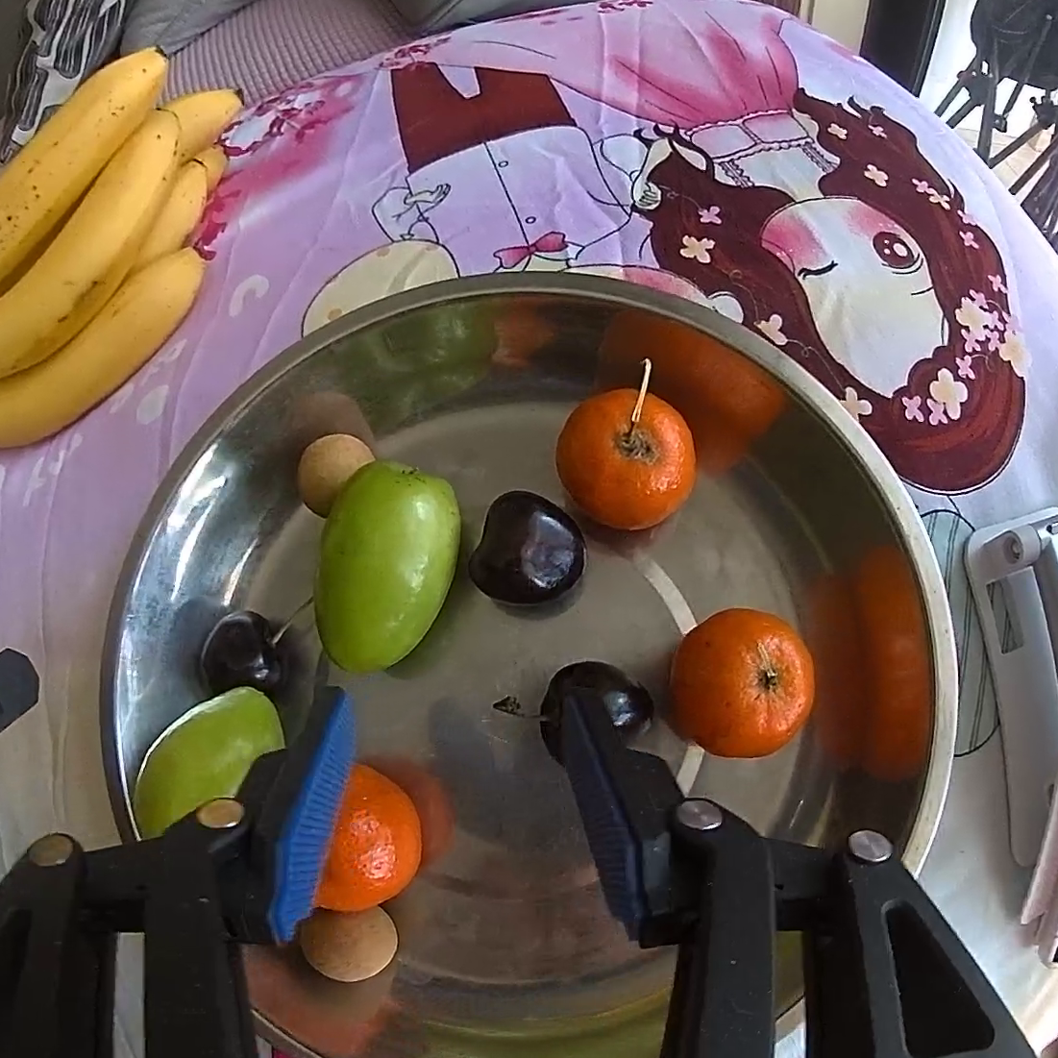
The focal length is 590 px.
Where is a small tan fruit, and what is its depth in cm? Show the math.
Position in the image: (332, 456)
Opposite edges: (302, 499), (354, 436)
Span in pixels = sqrt((354 - 302)^2 + (499 - 436)^2) = 82 px
True span: about 2.5 cm
Distance from the camera = focal length * true span / span in pixels = 590 * 2.5 / 82 = 18.0 cm
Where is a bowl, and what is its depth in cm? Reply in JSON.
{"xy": [514, 998], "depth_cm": 13.5}
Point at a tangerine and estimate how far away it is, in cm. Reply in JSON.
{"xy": [375, 847], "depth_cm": 12.9}
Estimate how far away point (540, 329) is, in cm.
16.5
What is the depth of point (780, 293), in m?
0.166
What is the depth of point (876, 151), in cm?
17.2
